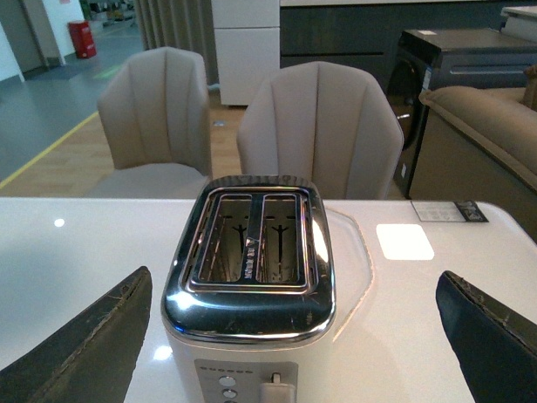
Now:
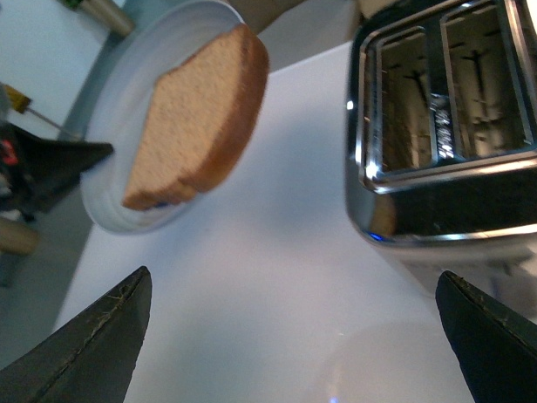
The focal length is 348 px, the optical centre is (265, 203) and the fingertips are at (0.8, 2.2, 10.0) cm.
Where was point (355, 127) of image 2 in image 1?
[188, 244]
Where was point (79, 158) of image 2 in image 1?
out of view
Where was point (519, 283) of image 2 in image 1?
[277, 393]
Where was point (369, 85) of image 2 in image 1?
[206, 220]
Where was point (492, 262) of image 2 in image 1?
[264, 369]
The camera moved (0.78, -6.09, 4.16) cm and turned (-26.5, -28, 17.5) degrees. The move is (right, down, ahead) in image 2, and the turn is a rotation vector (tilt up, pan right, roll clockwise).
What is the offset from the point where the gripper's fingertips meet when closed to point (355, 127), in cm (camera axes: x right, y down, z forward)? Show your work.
Match in image 1: (188, 244)
Lens distortion: small
With the camera's turn undone = (188, 244) rotated by (26.5, 28, -17.5) degrees = (353, 72)
Shift in y = 72 - 127 = -55 px
Pixels from centre = 72 - 203 = -131 px
Depth = (focal length · move down - pixels from centre · move ahead) / shift = (348 · (-6.09) - (-131) · 4.16) / (-55) = (-2119.32 - (-544.96)) / (-55) = -1574.36 / (-55) = 28.6 cm
Right of the camera = (x - centre x) · depth / focal length = (355 - 265) · 28.6 / 348 = 7.4 cm
Down from the camera = (y - centre y) · depth / focal length = (127 - 203) · 28.6 / 348 = -6.2 cm
From the fingertips = (right, down, depth) - fingertips = (7.4, -6.2, 28.6) - (0.8, 2.2, 10.0) = (6.6, -8.4, 18.6) cm
Between the fingers? no
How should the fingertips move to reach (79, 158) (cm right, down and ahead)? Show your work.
Match in image 1: out of view, so can't triangulate
Depth ≈ 30.0 cm
Right of the camera = (x - centre x) · depth / focal length = (79 - 265) · 30.0 / 348 = -16.0 cm
Down from the camera = (y - centre y) · depth / focal length = (158 - 203) · 30.0 / 348 = -3.9 cm
From the fingertips = (right, down, depth) - fingertips = (-16.0, -3.9, 30.0) - (0.8, 2.2, 10.0) = (-16.8, -6.1, 20.0) cm
Between the fingers? no
